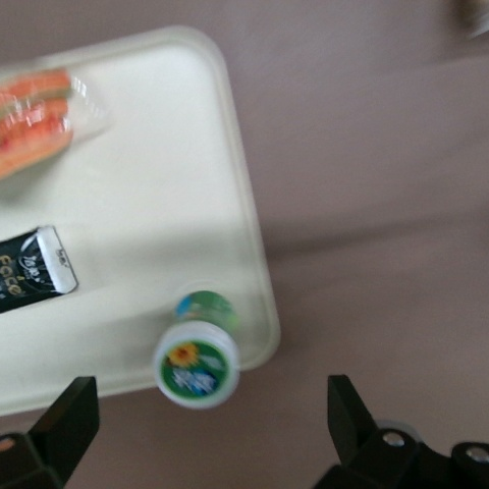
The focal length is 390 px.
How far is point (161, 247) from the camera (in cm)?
31.7
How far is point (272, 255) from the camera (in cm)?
32.1
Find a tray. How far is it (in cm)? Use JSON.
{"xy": [149, 206], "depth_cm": 30.9}
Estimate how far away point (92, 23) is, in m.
0.28
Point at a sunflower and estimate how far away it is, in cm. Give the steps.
Position in the image: (182, 356)
Endpoints: (168, 361), (198, 351)
Span in pixels = √((198 - 168)² + (361 - 351)²) = 32 px
Real span ≈ 2.0 cm
Distance from the camera = focal length · real span / span in pixels = 390 · 2.0 / 32 = 24.4 cm
